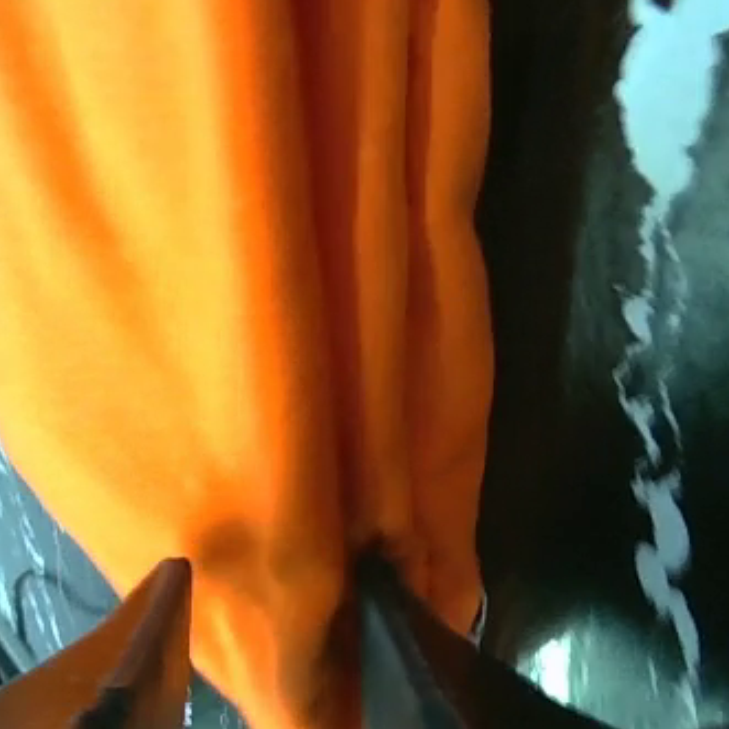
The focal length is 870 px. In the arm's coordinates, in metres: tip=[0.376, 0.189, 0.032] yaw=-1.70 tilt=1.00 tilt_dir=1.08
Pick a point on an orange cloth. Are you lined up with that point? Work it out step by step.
Orange cloth: at (208, 137)
Going straight down, the gripper lands at: (271, 577)
Gap right in the picture ≈ 0.002 m
Gap up in the picture ≈ 0.075 m
Picture right, in the arm's axes = (cos(yaw), sin(yaw)) = (cos(-1.70), sin(-1.70)) = (-0.129, -0.992)
Picture up, in the arm's axes = (-sin(yaw), cos(yaw)) = (0.992, -0.129)
Move = gap right × picture right + gap up × picture up = 0.002 × (-0.129, -0.992) + 0.075 × (0.992, -0.129) = (0.074, -0.012) m
Target = tip + move = (0.376, 0.189) + (0.074, -0.012) = (0.450, 0.177) m
Length of the move = √(0.074² + (-0.012)²) = 0.075 m
Lined up (within 0.02 m)? 0.075 ≥ 0.02, so no
